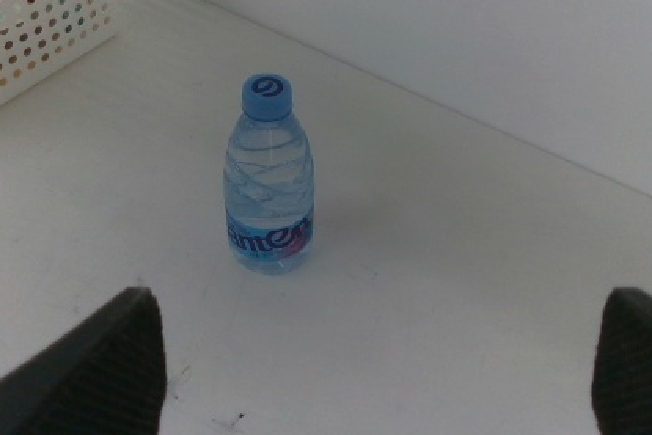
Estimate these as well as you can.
The distance from the camera to the bottle is 0.470 m.
Relative to the end effector, the bottle falls on the left.
